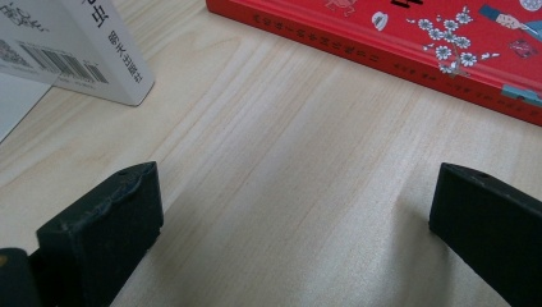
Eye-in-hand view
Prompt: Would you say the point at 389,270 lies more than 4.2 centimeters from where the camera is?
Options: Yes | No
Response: Yes

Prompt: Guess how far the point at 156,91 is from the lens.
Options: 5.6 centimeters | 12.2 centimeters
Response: 12.2 centimeters

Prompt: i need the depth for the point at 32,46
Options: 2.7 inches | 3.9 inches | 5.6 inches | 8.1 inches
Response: 3.9 inches

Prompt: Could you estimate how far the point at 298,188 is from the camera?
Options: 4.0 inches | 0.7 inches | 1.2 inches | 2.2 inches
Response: 4.0 inches

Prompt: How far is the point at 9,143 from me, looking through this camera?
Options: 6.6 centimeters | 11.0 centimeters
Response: 11.0 centimeters

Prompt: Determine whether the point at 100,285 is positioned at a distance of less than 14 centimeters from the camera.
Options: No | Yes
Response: Yes

